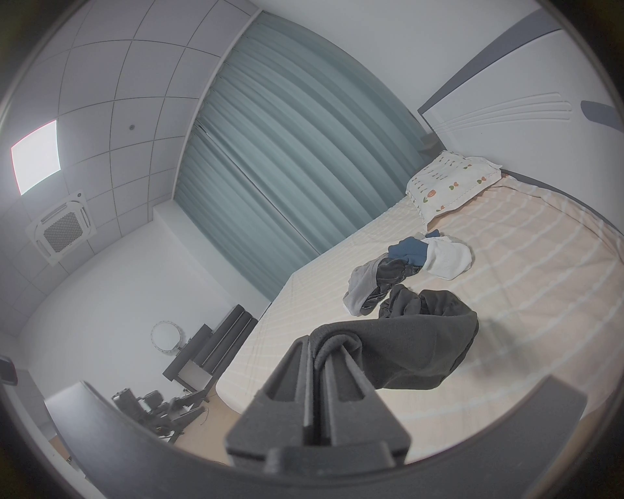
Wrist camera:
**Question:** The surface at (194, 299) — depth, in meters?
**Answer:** The camera is 2.466 m from the surface at (194, 299).

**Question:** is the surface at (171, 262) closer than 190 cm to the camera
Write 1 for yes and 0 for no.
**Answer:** 0

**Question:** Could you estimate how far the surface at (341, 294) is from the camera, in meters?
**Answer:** The camera is 0.836 m from the surface at (341, 294).

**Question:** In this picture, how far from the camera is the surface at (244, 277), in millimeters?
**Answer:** It's roughly 3058 mm from the lens.

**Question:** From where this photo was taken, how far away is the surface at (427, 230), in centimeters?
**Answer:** I'd estimate 64.1 cm.

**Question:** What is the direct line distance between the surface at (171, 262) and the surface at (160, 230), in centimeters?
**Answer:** Roughly 66.9 cm in a straight line.

